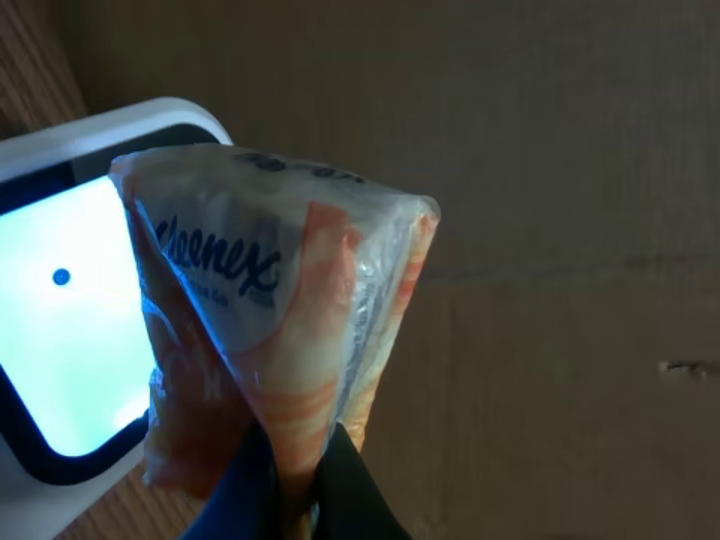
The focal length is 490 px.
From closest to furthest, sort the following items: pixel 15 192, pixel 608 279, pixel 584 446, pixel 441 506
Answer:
pixel 15 192
pixel 608 279
pixel 584 446
pixel 441 506

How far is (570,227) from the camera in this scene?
7.23 inches

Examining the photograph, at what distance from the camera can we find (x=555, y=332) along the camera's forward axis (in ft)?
0.656

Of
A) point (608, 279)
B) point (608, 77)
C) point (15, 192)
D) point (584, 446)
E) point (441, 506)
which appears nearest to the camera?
point (15, 192)

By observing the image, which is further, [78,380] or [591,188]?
[591,188]

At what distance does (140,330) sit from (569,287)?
0.501 ft

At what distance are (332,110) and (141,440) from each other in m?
0.135

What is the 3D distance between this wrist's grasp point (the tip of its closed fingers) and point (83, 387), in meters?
0.058

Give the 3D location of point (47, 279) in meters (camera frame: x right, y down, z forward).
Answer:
(-0.069, 0.002, 0.101)

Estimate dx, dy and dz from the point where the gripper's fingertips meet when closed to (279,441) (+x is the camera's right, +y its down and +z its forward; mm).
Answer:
(-2, -8, -21)

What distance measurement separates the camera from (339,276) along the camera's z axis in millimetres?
72

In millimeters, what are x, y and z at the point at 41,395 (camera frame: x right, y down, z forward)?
(-71, 28, 102)

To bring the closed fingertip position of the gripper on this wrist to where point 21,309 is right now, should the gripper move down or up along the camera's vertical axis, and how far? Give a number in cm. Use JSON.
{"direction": "up", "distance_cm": 2.6}

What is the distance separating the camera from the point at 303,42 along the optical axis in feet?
0.599

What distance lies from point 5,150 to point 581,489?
0.815 feet

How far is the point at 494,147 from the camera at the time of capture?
18.0cm

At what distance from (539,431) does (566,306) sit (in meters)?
0.061

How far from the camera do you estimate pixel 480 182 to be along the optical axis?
0.186 meters

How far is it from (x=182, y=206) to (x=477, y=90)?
128 millimetres

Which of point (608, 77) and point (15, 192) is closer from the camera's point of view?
point (15, 192)

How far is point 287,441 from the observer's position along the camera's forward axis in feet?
0.241

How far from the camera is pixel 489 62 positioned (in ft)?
0.557

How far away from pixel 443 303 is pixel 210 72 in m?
0.136

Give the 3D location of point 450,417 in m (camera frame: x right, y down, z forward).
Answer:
(0.041, 0.068, 0.228)

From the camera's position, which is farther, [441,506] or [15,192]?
[441,506]

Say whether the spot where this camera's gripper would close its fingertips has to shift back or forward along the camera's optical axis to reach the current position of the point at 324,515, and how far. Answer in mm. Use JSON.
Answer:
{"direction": "back", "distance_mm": 30}

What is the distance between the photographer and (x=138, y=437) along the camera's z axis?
12.3cm
